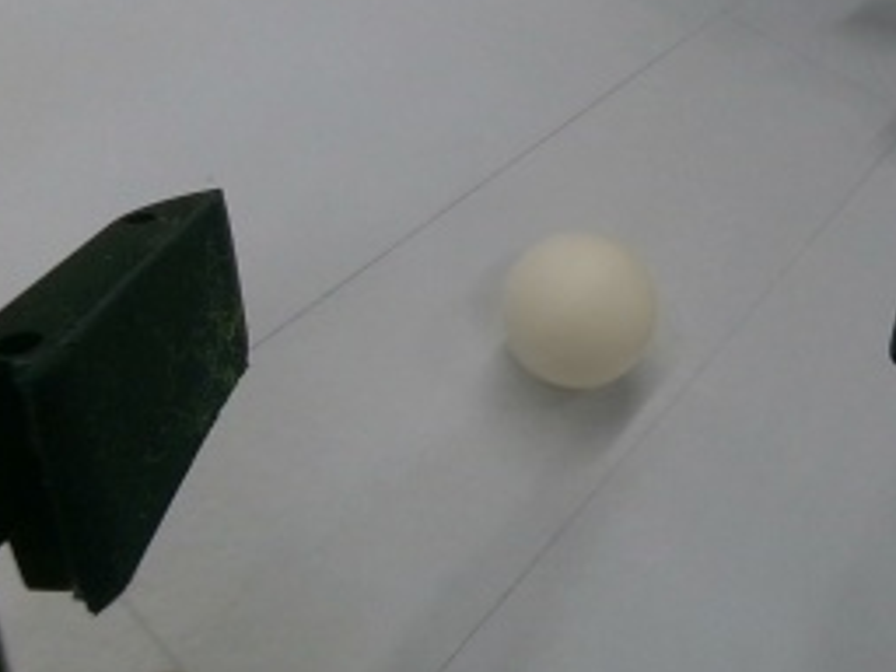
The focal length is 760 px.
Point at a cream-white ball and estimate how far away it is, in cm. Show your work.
Location: (579, 288)
Edges: (505, 311), (656, 311)
Apparent size = 656 - 505 = 151 px
Actual size ~ 3.8 cm
Depth = focal length * actual size / apparent size = 760 * 3.8 / 151 = 19.1 cm
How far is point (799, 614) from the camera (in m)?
0.176
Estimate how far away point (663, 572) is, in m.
0.179
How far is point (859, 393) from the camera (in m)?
0.216
